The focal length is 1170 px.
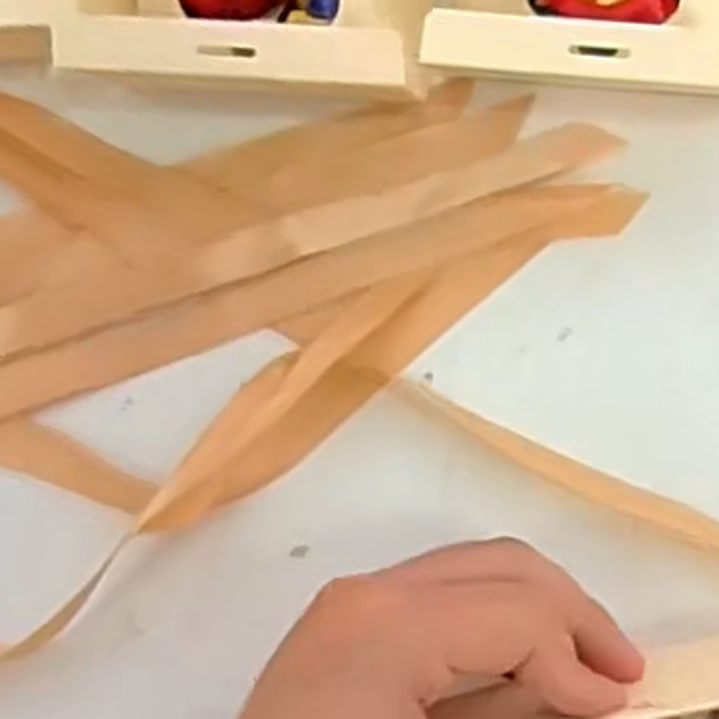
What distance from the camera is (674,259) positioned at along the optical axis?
1.479ft

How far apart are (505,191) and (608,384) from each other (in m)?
0.090

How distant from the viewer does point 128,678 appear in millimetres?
413

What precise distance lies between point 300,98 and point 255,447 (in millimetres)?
162

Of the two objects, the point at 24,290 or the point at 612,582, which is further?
the point at 24,290

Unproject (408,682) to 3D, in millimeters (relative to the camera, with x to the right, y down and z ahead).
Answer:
(13, 83, 297)

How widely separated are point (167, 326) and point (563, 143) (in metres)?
0.174

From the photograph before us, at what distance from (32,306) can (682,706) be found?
0.286 meters

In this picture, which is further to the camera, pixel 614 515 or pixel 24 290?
pixel 24 290

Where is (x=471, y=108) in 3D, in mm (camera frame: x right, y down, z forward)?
(47, -103, 483)

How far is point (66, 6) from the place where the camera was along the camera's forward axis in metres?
0.438

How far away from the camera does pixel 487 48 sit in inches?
16.42

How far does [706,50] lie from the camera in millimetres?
412

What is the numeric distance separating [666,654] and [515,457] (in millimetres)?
95

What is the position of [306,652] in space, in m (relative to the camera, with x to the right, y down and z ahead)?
(-0.014, 0.080, 0.318)

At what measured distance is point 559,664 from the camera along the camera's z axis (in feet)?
1.031

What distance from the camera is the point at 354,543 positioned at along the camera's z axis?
16.74 inches

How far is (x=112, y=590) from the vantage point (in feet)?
1.373

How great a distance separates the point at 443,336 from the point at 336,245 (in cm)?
6.0

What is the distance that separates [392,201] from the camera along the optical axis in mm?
472
